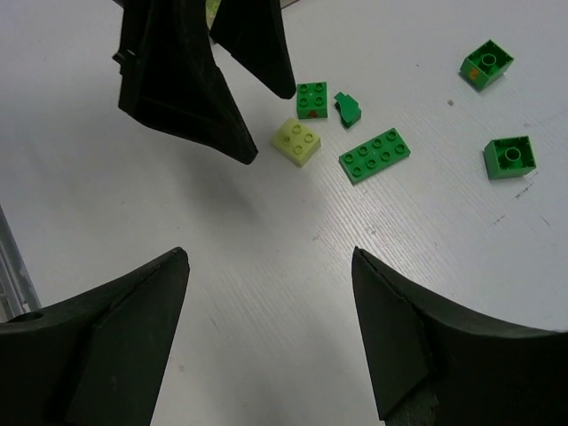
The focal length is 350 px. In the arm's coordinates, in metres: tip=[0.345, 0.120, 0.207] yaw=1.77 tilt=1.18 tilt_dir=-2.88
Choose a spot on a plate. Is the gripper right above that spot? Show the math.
Plate: at (374, 157)
Going straight down, the gripper lands at: (306, 292)
Gap right in the picture ~ 0.070 m
Gap up in the picture ~ 0.130 m
Picture right, in the arm's axes = (cos(yaw), sin(yaw)) = (cos(1.77), sin(1.77)) = (-0.198, 0.980)
Picture up, in the arm's axes = (-sin(yaw), cos(yaw)) = (-0.980, -0.198)
Move = gap right * picture right + gap up * picture up = 0.070 * (-0.198, 0.980) + 0.130 * (-0.980, -0.198) = (-0.141, 0.043) m
Target = tip + move = (0.345, 0.120) + (-0.141, 0.043) = (0.204, 0.163) m
Distance to move = sqrt((-0.141)**2 + 0.043**2) = 0.147 m
Lined up (within 0.02 m)? 0.147 >= 0.02, so no
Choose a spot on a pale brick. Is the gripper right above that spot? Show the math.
Pale brick: at (297, 141)
Going straight down, the gripper lands at: (306, 292)
Gap right in the picture ~ -0.006 m
Gap up in the picture ~ 0.147 m
Picture right, in the arm's axes = (cos(yaw), sin(yaw)) = (cos(1.77), sin(1.77)) = (-0.198, 0.980)
Picture up, in the arm's axes = (-sin(yaw), cos(yaw)) = (-0.980, -0.198)
Move = gap right * picture right + gap up * picture up = -0.006 * (-0.198, 0.980) + 0.147 * (-0.980, -0.198) = (-0.143, -0.035) m
Target = tip + move = (0.345, 0.120) + (-0.143, -0.035) = (0.202, 0.085) m
Distance to move = sqrt((-0.143)**2 + (-0.035)**2) = 0.147 m
Lined up (within 0.02 m)? 0.147 >= 0.02, so no
